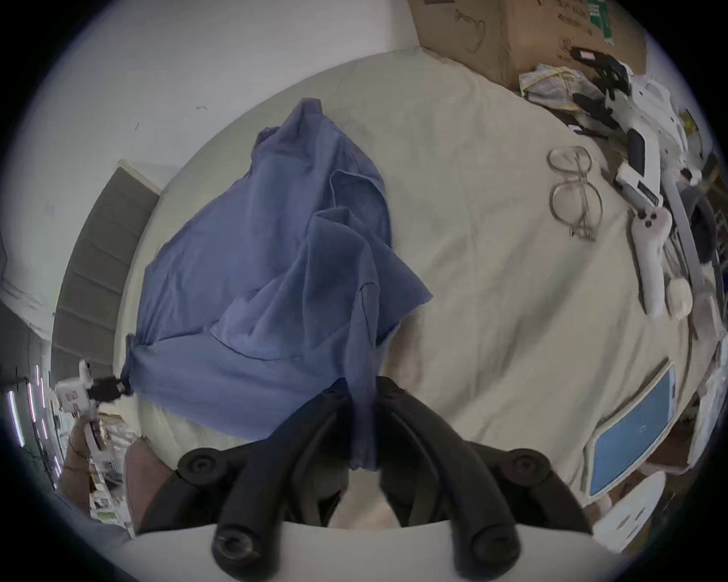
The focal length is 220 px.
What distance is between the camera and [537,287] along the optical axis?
0.442 feet

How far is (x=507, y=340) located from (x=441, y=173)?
0.564 feet

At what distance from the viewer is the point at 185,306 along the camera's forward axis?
0.25 meters

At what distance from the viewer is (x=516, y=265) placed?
14.6 centimetres

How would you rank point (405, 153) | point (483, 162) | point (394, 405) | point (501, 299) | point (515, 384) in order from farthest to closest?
point (405, 153)
point (483, 162)
point (501, 299)
point (515, 384)
point (394, 405)

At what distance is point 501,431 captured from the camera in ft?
0.36

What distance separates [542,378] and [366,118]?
39.6 centimetres

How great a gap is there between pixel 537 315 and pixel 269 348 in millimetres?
230

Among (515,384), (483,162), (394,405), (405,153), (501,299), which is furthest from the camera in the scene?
(405,153)

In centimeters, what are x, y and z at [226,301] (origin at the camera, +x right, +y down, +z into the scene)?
(-17.2, 1.2, 23.4)

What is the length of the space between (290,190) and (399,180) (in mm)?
123

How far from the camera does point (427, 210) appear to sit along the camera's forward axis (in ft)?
0.61

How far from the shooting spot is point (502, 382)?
122 mm

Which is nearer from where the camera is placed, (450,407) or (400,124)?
(450,407)

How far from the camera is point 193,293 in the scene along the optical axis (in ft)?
0.82

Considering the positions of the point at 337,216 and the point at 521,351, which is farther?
the point at 337,216

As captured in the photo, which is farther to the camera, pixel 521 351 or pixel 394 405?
pixel 521 351

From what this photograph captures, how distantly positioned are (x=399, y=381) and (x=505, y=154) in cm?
26.3

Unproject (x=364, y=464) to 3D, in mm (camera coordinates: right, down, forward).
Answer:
(0, 81, 79)

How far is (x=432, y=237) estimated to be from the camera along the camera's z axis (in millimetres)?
176

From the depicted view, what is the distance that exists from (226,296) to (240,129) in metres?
0.65

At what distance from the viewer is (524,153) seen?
17.2 centimetres

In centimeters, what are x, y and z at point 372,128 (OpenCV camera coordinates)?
(1.3, -23.6, 25.4)
